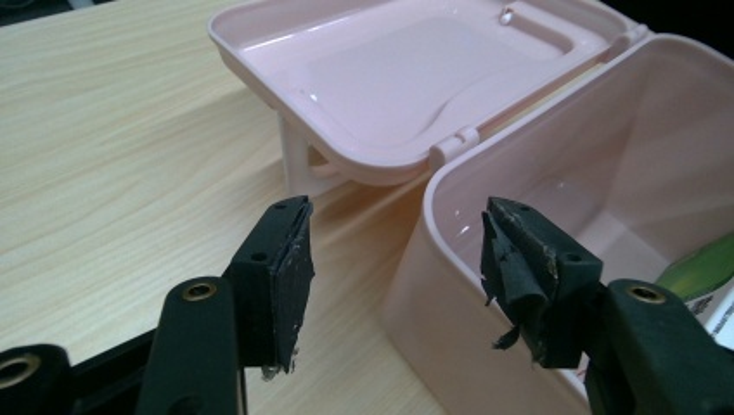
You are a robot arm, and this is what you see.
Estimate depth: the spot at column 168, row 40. 352 millimeters.
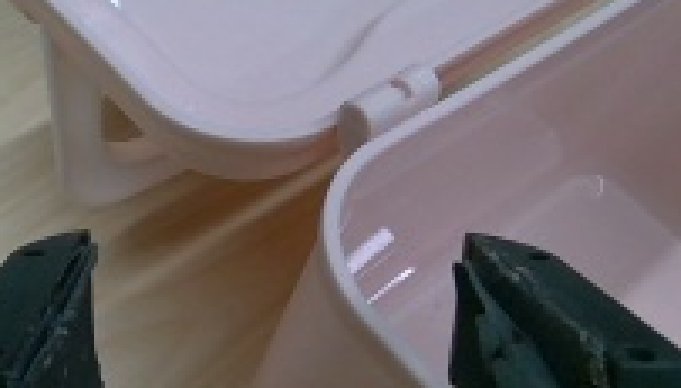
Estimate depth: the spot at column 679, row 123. 295 millimeters.
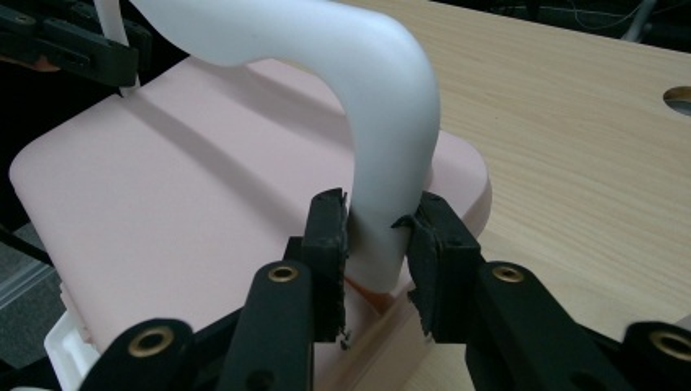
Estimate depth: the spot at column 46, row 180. 180 millimeters.
